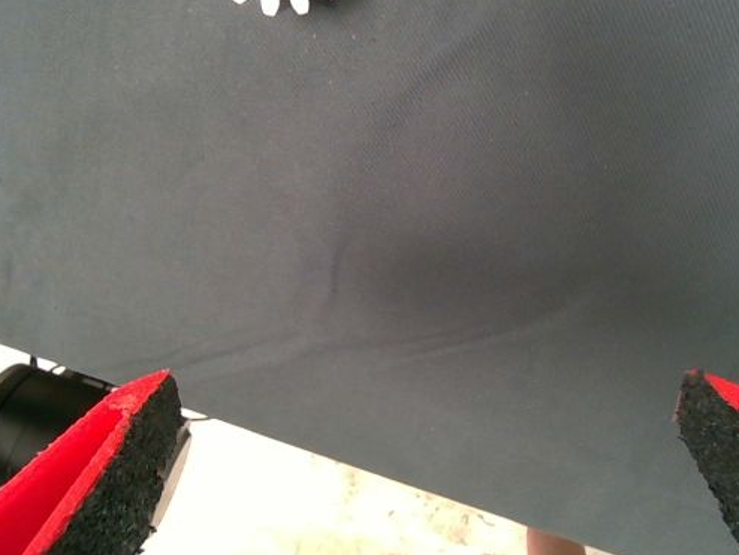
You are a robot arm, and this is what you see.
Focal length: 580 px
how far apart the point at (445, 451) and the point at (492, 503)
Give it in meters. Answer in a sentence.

The point at (445, 451) and the point at (492, 503) are 0.039 meters apart.

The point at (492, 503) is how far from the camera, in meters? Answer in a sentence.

The camera sees the point at (492, 503) at a depth of 0.263 meters.

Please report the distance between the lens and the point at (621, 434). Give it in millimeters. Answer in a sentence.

The point at (621, 434) is at a depth of 232 millimeters.

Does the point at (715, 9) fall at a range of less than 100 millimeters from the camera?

No

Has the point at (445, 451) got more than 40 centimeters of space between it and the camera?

No

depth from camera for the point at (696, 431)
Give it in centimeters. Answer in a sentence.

The z-distance from the camera to the point at (696, 431) is 9.5 centimeters.

